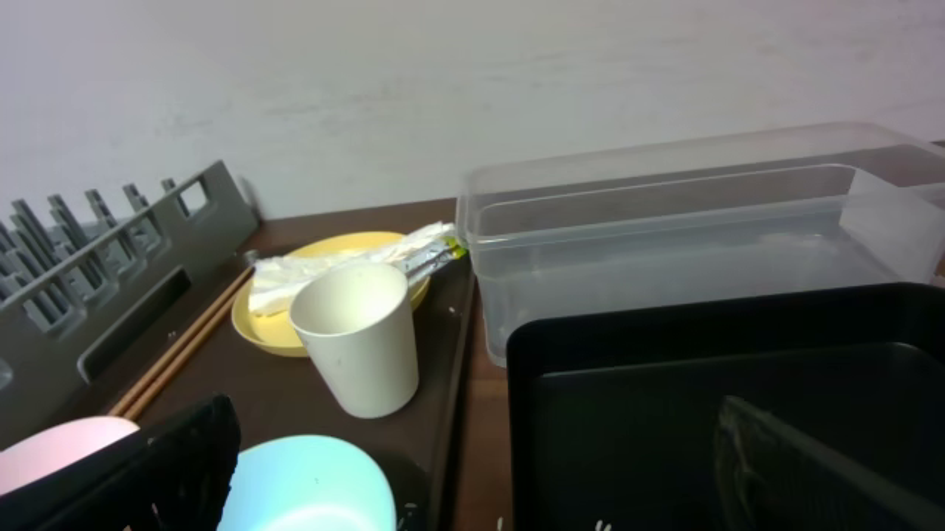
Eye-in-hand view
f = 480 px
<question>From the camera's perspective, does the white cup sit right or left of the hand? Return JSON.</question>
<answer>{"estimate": "left"}</answer>
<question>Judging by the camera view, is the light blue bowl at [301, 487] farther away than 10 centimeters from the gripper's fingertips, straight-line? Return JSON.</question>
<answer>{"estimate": true}</answer>
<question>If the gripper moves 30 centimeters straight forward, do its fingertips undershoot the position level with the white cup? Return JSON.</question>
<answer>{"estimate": false}</answer>
